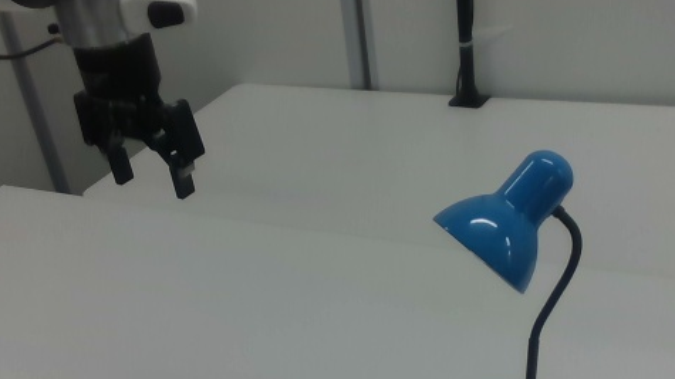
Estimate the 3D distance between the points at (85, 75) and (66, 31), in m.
0.046
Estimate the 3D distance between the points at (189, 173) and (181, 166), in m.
0.016
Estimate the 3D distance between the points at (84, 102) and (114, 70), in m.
0.096
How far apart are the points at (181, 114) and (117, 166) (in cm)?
13.3
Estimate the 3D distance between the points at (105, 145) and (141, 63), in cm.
12.3
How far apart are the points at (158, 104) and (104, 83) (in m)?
0.056
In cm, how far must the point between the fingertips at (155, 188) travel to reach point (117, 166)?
5.0
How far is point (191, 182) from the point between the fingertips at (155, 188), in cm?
5.6
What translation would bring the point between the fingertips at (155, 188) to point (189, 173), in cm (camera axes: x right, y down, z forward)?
4.4, -1.0, -4.1
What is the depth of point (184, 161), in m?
0.855
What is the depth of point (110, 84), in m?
0.822
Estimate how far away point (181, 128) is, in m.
0.842
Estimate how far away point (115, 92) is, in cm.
82.7
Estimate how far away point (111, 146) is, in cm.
91.6
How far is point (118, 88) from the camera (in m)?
0.825
